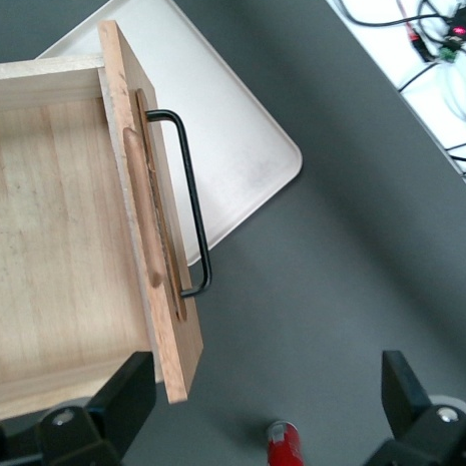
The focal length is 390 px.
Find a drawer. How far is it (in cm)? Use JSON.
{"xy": [77, 276], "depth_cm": 38.1}
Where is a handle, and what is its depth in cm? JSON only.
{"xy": [155, 115], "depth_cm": 32.9}
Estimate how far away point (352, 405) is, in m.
0.620
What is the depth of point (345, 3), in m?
0.622
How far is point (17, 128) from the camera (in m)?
0.374
